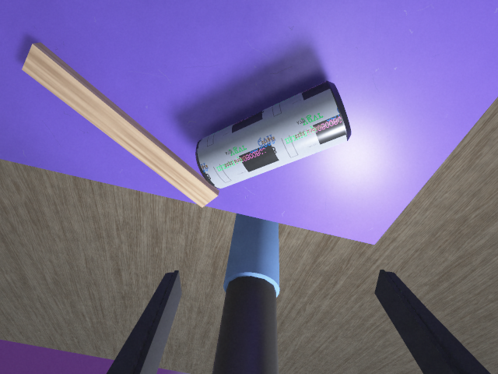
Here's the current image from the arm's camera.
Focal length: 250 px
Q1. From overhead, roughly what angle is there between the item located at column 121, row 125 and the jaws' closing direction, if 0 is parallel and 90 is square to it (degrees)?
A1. 47°

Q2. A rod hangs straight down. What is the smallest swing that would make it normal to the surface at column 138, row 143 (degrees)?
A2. 0°

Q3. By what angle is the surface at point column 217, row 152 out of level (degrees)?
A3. 40°

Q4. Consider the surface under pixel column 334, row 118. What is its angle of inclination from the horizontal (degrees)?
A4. 14°

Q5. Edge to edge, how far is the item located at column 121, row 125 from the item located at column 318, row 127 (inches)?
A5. 1.2 inches

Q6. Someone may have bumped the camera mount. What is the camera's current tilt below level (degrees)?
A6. 53°

